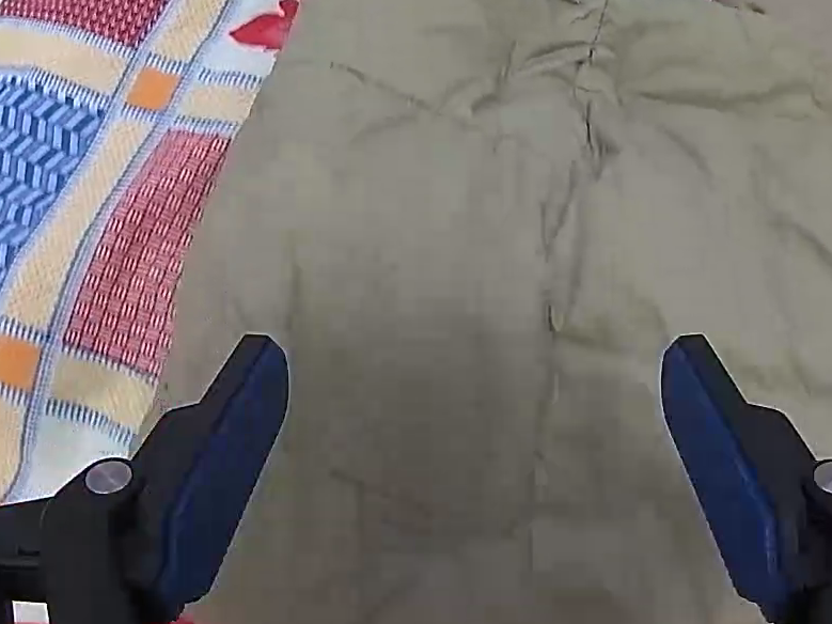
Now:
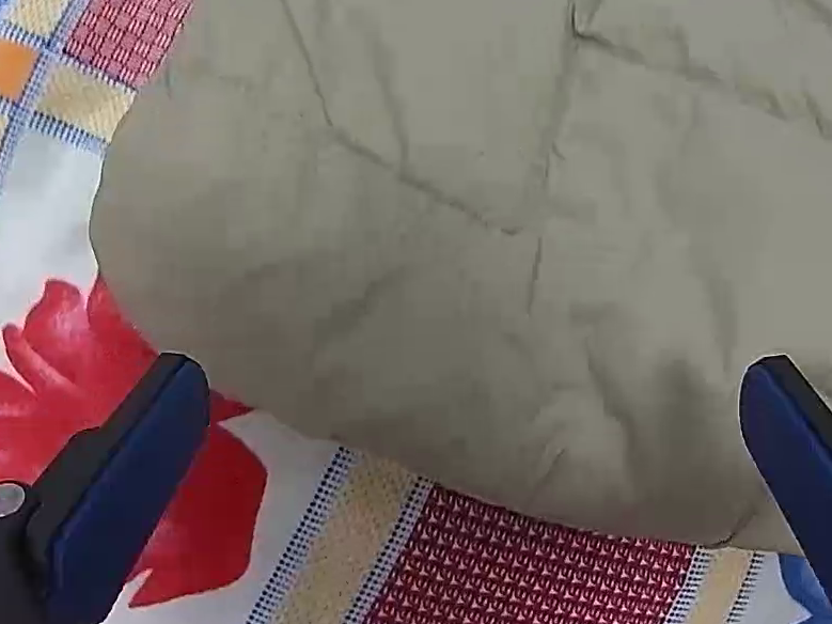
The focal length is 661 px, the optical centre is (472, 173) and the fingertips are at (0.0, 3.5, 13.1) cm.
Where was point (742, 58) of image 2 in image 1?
[726, 335]
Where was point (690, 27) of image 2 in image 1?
[671, 304]
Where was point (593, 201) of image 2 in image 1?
[578, 501]
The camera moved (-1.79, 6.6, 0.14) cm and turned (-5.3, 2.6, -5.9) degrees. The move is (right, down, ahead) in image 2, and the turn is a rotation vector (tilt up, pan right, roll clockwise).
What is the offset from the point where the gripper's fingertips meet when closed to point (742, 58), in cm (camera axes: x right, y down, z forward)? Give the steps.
In image 1: (726, 335)
Lens distortion: too large to triangulate
Estimated depth ≈ 17.4 cm
Right of the camera ≈ 7.6 cm
Down from the camera ≈ -3.3 cm
From the fingertips = (right, down, depth) − fingertips = (7.6, -3.3, 17.4) − (0.0, 3.5, 13.1) = (7.6, -6.8, 4.3) cm
Between the fingers? no
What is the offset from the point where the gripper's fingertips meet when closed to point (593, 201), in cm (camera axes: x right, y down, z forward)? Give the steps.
In image 1: (578, 501)
Lens distortion: too large to triangulate
Estimated depth ≈ 16.4 cm
Right of the camera = (x − centre x) × depth / focal length = (593 − 472) × 16.4 / 661 = 3.0 cm
Down from the camera = (y − centre y) × depth / focal length = (201 − 173) × 16.4 / 661 = 0.7 cm
From the fingertips = (right, down, depth) − fingertips = (3.0, 0.7, 16.4) − (0.0, 3.5, 13.1) = (3.0, -2.8, 3.3) cm
Between the fingers? no
